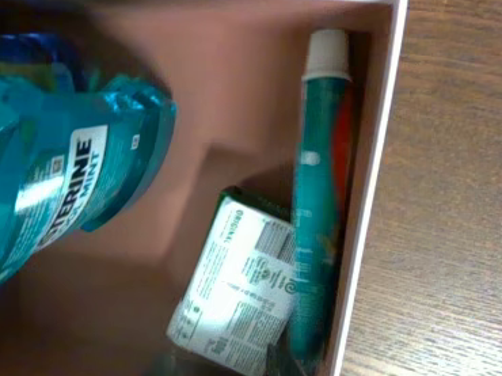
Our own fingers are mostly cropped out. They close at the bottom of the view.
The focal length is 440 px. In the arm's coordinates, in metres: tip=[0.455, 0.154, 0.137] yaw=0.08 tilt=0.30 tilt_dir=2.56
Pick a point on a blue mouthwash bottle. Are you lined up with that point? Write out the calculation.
Blue mouthwash bottle: pixel (38, 185)
Where the gripper would land: (270, 227)
Offset right in the image ≈ -0.057 m
Offset up in the image ≈ 0.034 m
Image right, in the arm's axes = (cos(yaw), sin(yaw)) = (cos(0.08), sin(0.08)) = (0.997, 0.080)
Image up, in the arm's axes = (-sin(yaw), cos(yaw)) = (-0.080, 0.997)
Move = offset right · image right + offset up · image up = -0.057 · (0.997, 0.080) + 0.034 · (-0.080, 0.997) = (-0.060, 0.029) m
New position = tip + move = (0.455, 0.154) + (-0.060, 0.029) = (0.395, 0.183) m
Length of the move = √((-0.060)² + 0.029²) = 0.067 m
Lined up (within 0.02 m)? 0.067 ≥ 0.02, so no
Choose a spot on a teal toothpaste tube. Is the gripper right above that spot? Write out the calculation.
Teal toothpaste tube: pixel (319, 201)
Where the gripper would land: (270, 227)
Offset right in the image ≈ 0.020 m
Offset up in the image ≈ 0.017 m
Image right, in the arm's axes = (cos(yaw), sin(yaw)) = (cos(0.08), sin(0.08)) = (0.997, 0.080)
Image up, in the arm's axes = (-sin(yaw), cos(yaw)) = (-0.080, 0.997)
Move = offset right · image right + offset up · image up = 0.020 · (0.997, 0.080) + 0.017 · (-0.080, 0.997) = (0.019, 0.019) m
New position = tip + move = (0.455, 0.154) + (0.019, 0.019) = (0.474, 0.173) m
Length of the move = √(0.019² + 0.019²) = 0.027 m
Lined up (within 0.02 m)? 0.027 ≥ 0.02, so no
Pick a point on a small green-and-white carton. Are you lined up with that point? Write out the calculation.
Small green-and-white carton: pixel (235, 288)
Where the gripper would land: (270, 227)
Offset right in the image ≈ -0.017 m
Offset up in the image ≈ -0.032 m
Image right, in the arm's axes = (cos(yaw), sin(yaw)) = (cos(0.08), sin(0.08)) = (0.997, 0.080)
Image up, in the arm's axes = (-sin(yaw), cos(yaw)) = (-0.080, 0.997)
Move = offset right · image right + offset up · image up = -0.017 · (0.997, 0.080) + (-0.032) · (-0.080, 0.997) = (-0.014, -0.033) m
New position = tip + move = (0.455, 0.154) + (-0.014, -0.033) = (0.441, 0.121) m
Length of the move = √((-0.014)² + (-0.033)²) = 0.036 m
Lined up (within 0.02 m)? 0.036 ≥ 0.02, so no
